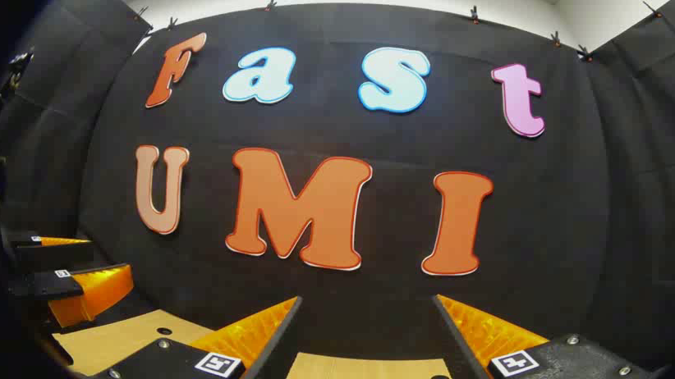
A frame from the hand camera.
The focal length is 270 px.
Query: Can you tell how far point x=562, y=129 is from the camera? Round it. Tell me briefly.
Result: 56 centimeters from the camera.
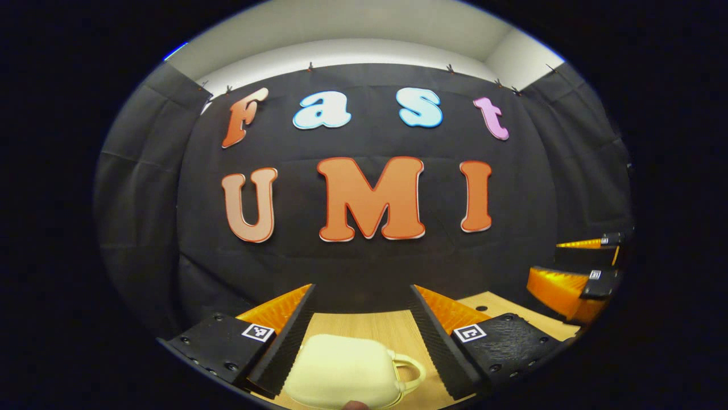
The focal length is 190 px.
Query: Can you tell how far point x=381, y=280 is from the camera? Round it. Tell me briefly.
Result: 64 centimeters from the camera.
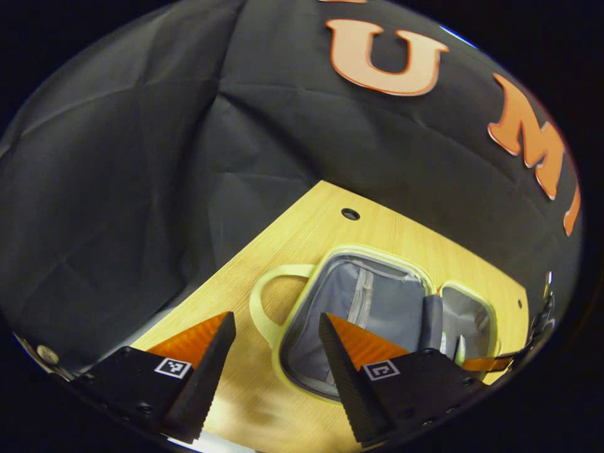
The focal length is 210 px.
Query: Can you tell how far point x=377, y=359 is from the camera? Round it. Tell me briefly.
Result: 7 centimeters from the camera.
